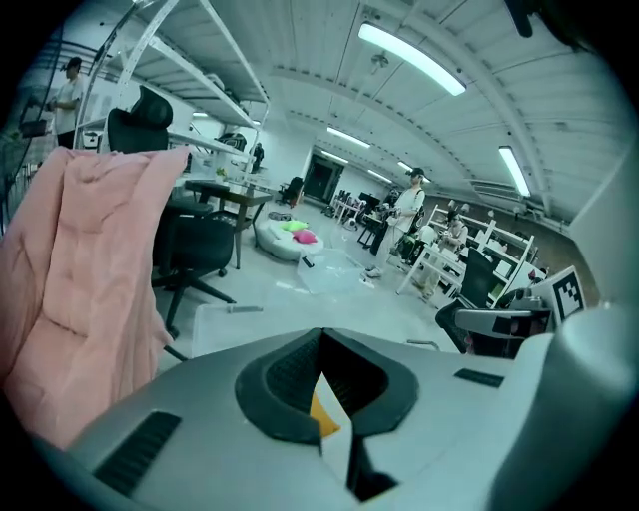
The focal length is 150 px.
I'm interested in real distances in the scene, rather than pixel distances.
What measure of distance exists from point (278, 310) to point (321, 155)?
18.328 feet

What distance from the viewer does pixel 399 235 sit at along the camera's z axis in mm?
1994

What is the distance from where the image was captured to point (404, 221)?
191.8cm

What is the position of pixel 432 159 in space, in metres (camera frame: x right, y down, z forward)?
(2.941, -2.550, 3.075)

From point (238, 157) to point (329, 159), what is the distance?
162.48 inches

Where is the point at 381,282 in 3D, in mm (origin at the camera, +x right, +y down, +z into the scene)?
(884, 421, 2130)

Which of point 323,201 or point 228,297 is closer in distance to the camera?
point 228,297

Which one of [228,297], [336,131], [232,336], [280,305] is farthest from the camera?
[336,131]

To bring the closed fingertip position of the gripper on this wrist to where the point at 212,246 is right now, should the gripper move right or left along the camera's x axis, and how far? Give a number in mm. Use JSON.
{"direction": "left", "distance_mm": 552}

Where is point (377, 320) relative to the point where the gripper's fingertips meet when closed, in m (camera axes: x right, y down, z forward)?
(0.525, 0.582, 1.218)

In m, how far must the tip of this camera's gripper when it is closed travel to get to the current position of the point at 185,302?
1.116

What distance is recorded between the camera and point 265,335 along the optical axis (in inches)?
32.22

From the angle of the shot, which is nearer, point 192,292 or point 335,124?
point 192,292

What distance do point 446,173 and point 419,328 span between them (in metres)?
4.459

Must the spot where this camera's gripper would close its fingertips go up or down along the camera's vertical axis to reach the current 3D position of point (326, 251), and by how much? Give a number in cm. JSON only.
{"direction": "up", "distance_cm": 9.6}

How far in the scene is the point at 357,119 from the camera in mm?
2942

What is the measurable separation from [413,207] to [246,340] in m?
2.336

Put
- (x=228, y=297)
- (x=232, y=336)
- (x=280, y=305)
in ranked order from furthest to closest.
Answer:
1. (x=280, y=305)
2. (x=228, y=297)
3. (x=232, y=336)

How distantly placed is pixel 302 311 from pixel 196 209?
967mm

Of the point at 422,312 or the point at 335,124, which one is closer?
the point at 422,312

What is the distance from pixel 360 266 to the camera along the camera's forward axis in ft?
5.300

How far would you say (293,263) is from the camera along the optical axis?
1.710 metres

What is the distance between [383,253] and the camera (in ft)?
6.967

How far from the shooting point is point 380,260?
2175 mm

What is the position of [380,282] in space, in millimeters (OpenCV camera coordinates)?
(862, 417, 2114)

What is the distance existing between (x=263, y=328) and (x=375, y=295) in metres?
1.352

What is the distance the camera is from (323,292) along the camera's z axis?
1444 mm
